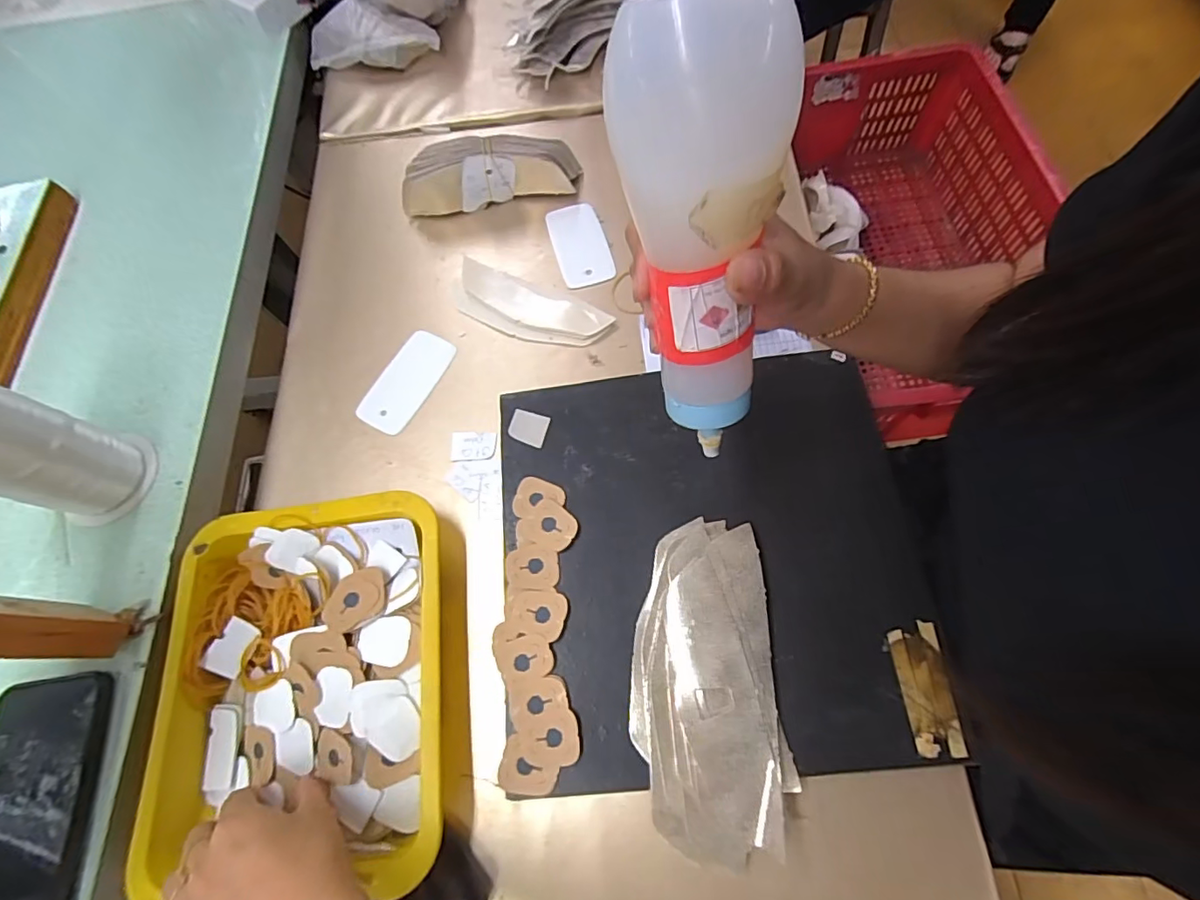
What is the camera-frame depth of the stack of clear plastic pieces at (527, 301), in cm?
51.3
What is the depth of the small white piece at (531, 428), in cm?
44.5
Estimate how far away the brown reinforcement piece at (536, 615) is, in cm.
38.4
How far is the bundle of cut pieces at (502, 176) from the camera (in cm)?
55.3
